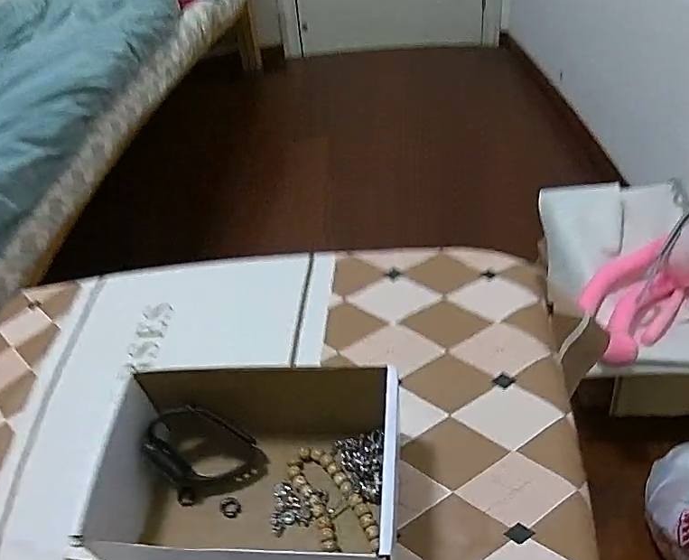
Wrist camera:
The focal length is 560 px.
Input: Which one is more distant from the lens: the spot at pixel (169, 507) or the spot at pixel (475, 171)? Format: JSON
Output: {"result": "spot at pixel (475, 171)"}
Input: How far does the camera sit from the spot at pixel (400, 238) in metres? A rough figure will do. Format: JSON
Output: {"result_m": 1.3}
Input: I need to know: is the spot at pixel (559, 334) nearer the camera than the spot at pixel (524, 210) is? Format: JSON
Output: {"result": true}
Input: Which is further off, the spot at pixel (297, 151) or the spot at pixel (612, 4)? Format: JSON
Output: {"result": "spot at pixel (297, 151)"}
